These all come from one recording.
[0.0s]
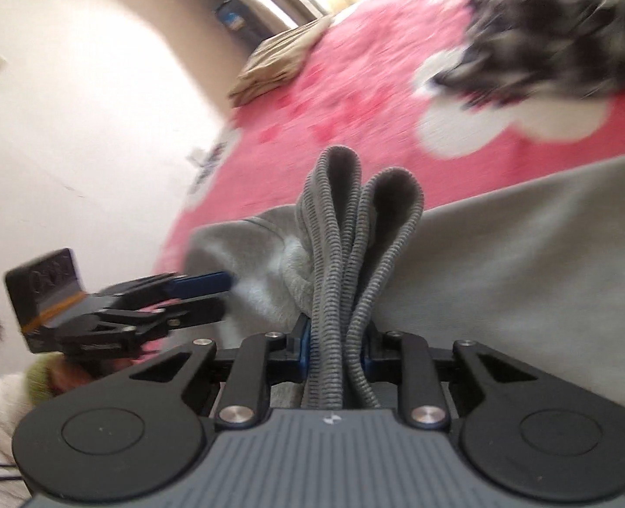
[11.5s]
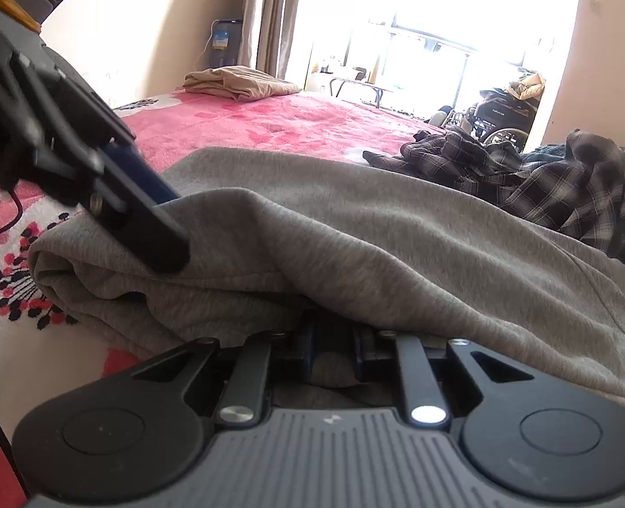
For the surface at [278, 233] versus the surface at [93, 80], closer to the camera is the surface at [278, 233].
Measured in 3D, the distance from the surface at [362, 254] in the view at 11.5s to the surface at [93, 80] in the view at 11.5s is 134.4 cm.
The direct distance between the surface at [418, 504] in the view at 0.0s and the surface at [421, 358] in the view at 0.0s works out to 5.1 cm.
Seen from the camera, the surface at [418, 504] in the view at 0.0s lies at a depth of 3.5 cm.
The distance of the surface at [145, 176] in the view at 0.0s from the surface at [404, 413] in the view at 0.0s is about 132.3 cm.
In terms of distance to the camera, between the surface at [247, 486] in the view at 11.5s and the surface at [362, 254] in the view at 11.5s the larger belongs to the surface at [362, 254] in the view at 11.5s.
